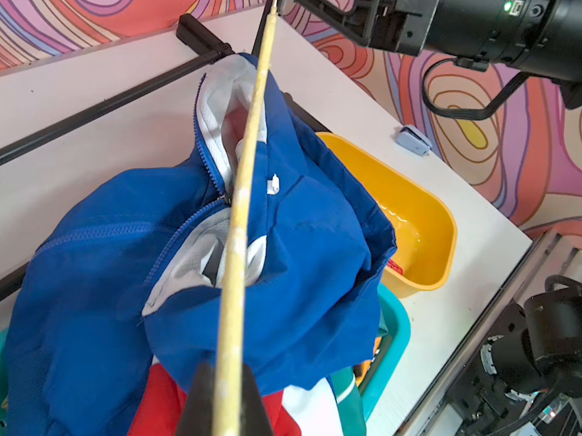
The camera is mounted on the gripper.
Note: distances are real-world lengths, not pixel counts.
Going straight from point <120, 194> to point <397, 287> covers 36.8 centimetres.
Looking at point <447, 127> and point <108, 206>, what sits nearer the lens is point <108, 206>.
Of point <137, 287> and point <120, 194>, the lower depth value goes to point <137, 287>.
